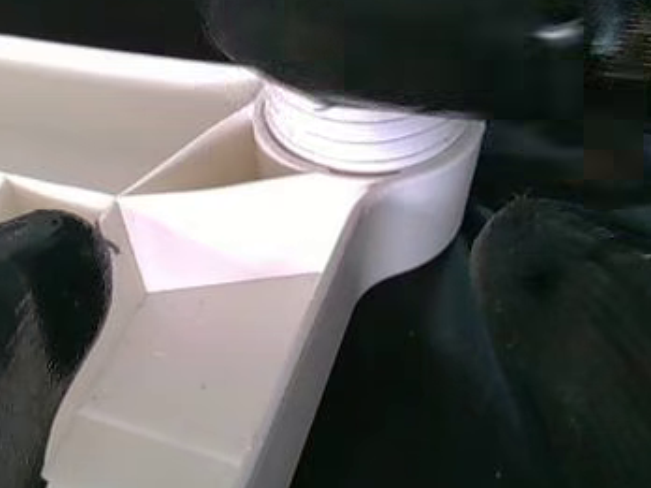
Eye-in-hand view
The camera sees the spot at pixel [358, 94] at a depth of 0.131 m.
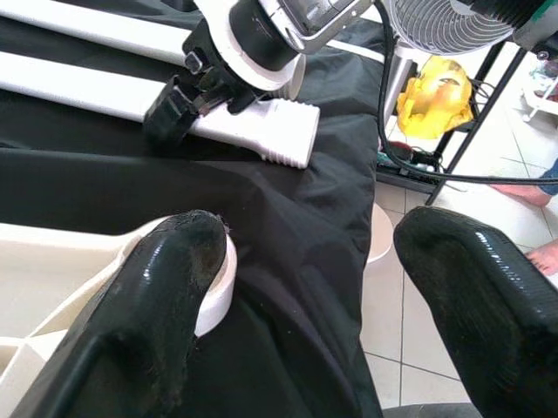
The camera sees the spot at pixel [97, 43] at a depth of 0.331 m.
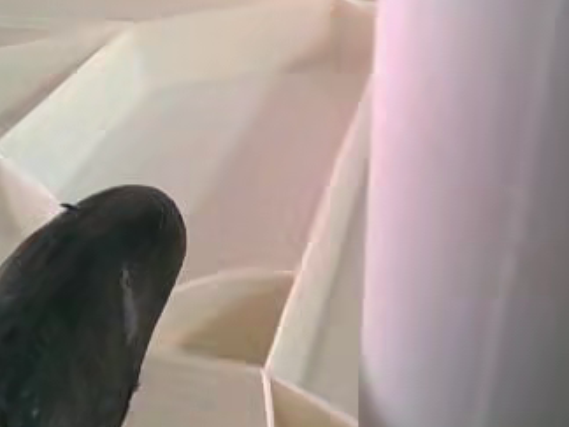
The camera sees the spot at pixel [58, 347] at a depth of 0.069 m.
